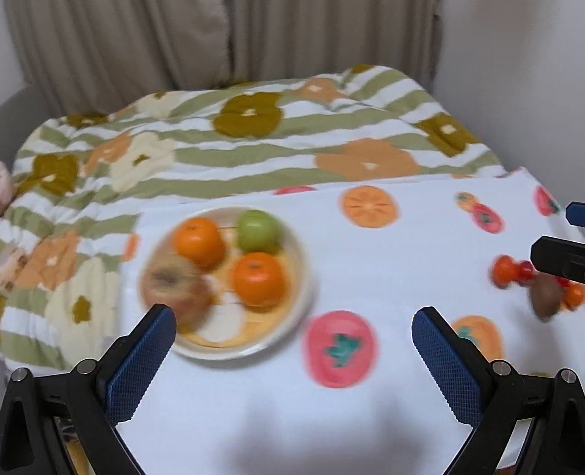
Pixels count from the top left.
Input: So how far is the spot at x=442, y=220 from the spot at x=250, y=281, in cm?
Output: Approx. 28.4 centimeters.
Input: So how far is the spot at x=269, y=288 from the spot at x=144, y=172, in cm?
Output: Approx. 70.1 centimeters.
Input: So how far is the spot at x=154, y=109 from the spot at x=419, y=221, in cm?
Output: Approx. 117.6 centimeters.
